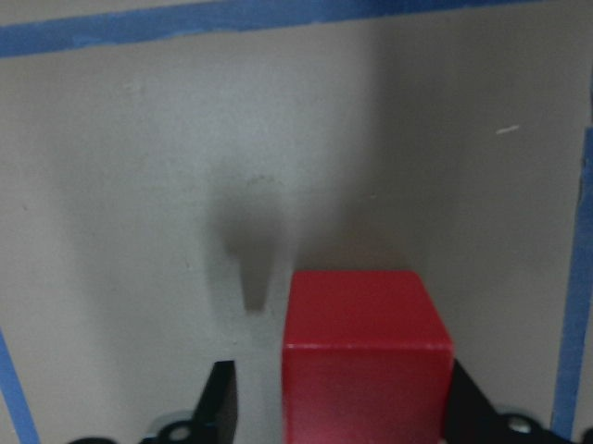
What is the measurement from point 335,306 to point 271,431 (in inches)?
3.47

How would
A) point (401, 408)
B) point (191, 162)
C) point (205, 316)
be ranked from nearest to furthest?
point (401, 408) < point (191, 162) < point (205, 316)

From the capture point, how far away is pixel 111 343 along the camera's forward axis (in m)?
0.179

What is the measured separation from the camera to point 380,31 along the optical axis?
0.456ft

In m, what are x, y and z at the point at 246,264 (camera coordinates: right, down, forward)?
(-0.020, 0.016, 0.166)

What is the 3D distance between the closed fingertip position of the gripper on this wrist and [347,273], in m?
0.039

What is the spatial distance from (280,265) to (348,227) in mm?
30

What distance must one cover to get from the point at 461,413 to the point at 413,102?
9.8 cm

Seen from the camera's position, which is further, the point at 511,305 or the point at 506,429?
the point at 511,305

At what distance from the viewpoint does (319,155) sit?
152 millimetres

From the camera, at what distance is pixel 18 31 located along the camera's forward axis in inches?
5.56

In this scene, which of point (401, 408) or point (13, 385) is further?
point (13, 385)

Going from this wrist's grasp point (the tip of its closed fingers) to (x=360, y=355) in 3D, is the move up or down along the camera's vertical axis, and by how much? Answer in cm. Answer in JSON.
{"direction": "up", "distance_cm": 2.1}

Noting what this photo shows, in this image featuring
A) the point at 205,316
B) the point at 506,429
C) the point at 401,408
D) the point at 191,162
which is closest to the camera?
the point at 506,429

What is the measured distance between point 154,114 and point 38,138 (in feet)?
0.142

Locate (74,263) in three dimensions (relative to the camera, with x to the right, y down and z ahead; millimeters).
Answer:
(-88, 15, 168)

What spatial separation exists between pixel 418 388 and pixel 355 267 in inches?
2.10

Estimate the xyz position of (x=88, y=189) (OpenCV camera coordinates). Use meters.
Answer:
(-0.077, -0.013, 0.158)

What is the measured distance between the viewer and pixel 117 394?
0.188 meters

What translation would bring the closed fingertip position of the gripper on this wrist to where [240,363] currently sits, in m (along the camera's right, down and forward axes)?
(-0.037, 0.002, 0.021)

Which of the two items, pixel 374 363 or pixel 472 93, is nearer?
pixel 374 363

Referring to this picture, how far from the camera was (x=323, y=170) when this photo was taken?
6.06 inches

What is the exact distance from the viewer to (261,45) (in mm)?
141

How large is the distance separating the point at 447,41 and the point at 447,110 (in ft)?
0.072

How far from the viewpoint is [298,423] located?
0.420 ft

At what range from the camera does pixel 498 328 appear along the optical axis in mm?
173

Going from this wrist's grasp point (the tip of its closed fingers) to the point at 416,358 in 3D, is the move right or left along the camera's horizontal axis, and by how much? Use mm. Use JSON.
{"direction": "right", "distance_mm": 21}
